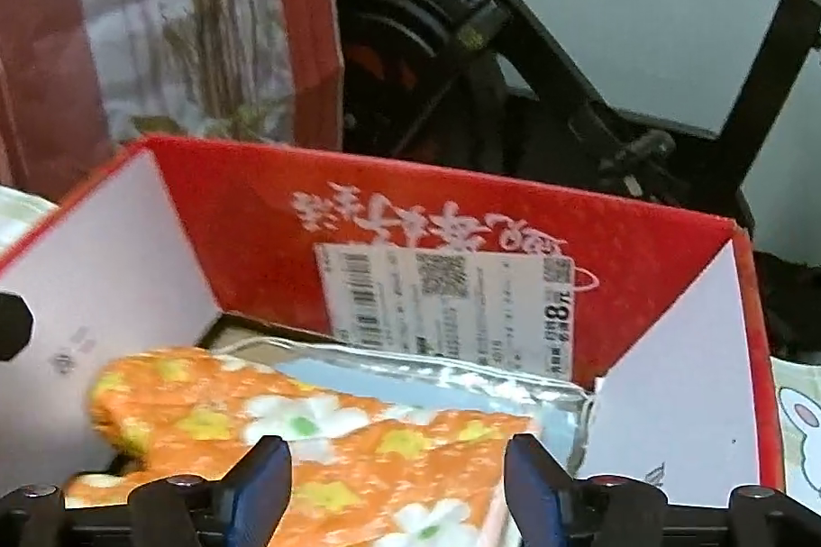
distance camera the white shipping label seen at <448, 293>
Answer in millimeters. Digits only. 332
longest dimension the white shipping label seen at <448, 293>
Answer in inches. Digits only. 5.1
